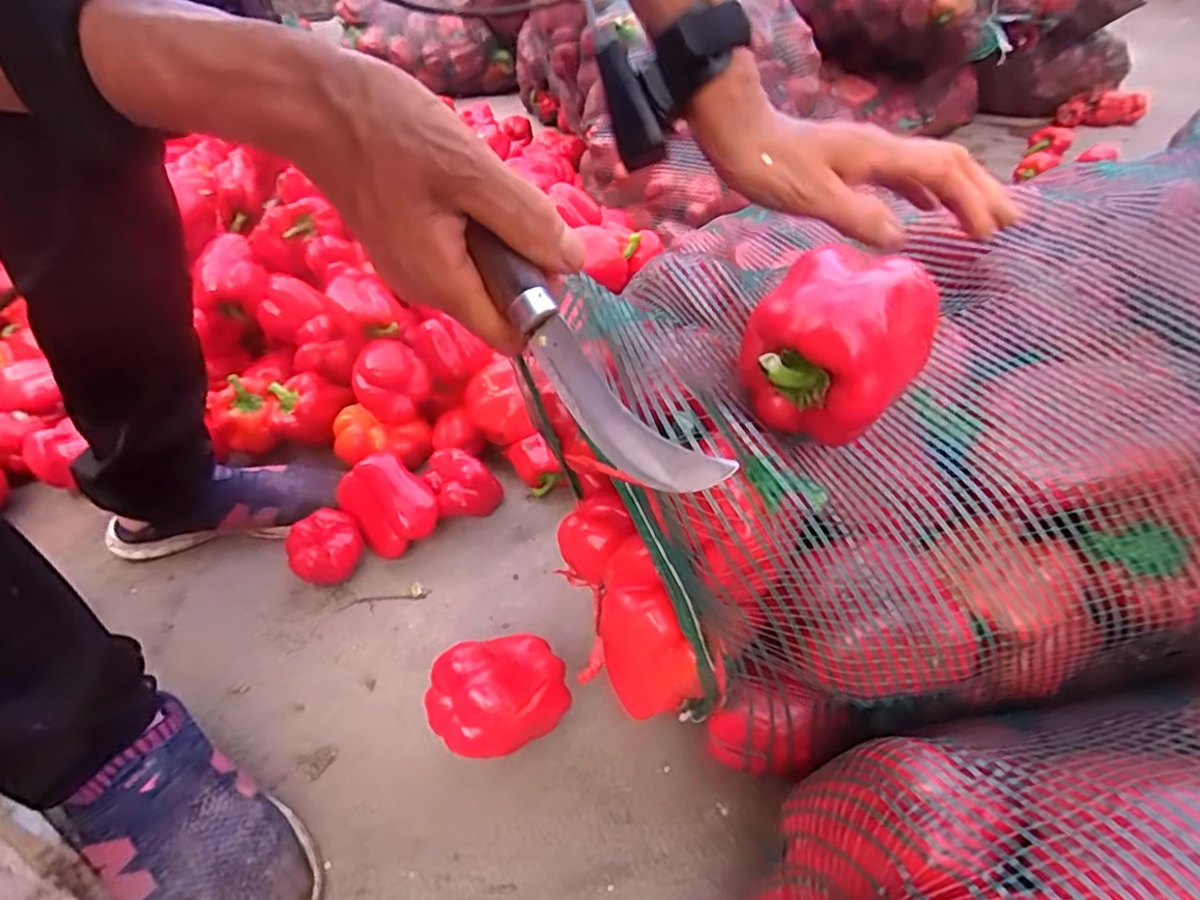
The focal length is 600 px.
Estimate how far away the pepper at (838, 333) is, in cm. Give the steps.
Endpoints: (741, 342), (933, 342)
Actual size ≈ 8.9 cm
Size in the image = 933 - 741 = 192 px
Distance = focal length · actual size / size in the image = 600 · 8.9 / 192 = 27.8 cm
